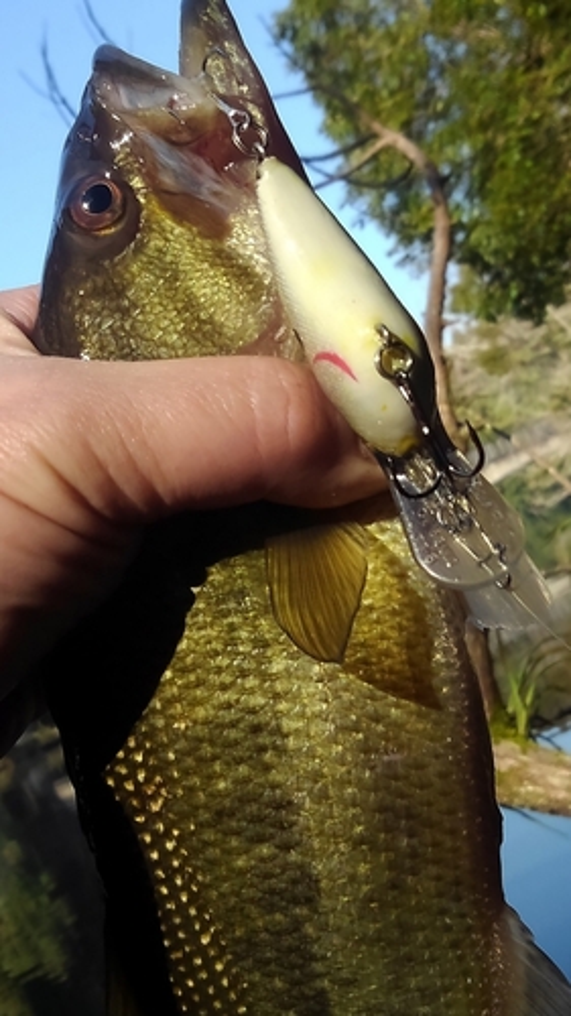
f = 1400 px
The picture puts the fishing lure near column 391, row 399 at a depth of 19.6 centimetres.
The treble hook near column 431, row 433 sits 20.1 centimetres from the camera.
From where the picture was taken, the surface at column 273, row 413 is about 21.5 centimetres away.
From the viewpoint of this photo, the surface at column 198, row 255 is 23.2 centimetres away.
